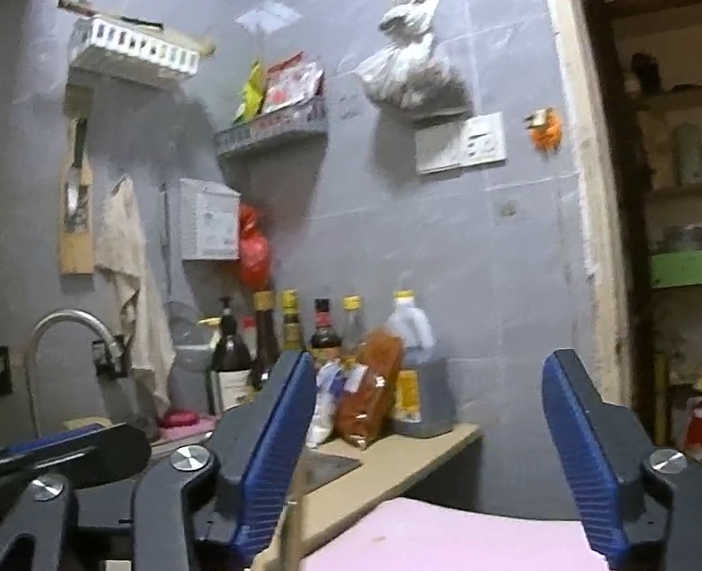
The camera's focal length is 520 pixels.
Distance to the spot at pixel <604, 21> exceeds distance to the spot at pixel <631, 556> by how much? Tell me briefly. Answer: About 55.8 inches further away.
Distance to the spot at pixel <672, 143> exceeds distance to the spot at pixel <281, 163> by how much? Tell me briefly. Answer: About 21.9 inches further away.
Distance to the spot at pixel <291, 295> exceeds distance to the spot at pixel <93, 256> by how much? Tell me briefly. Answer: About 8.1 inches further away.
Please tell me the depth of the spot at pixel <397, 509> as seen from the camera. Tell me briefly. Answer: 22.2 inches or so.
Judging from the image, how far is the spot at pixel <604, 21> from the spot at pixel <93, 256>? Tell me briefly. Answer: roughly 68.2 inches
